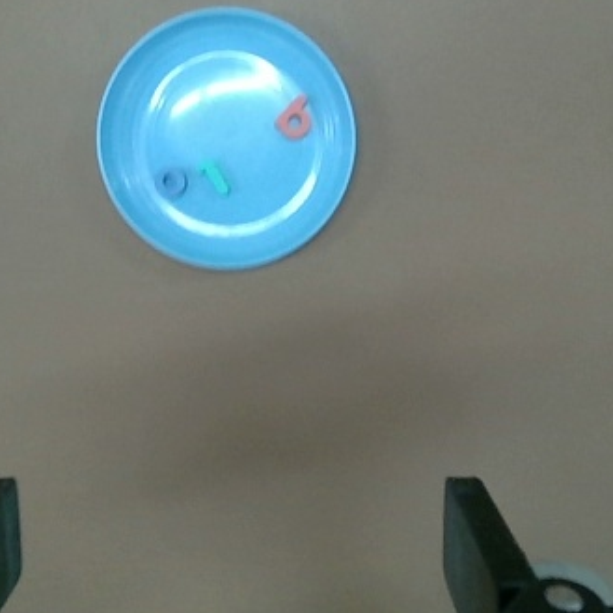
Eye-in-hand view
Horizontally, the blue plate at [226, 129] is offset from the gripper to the left.
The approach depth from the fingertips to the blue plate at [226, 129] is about 16.4in.
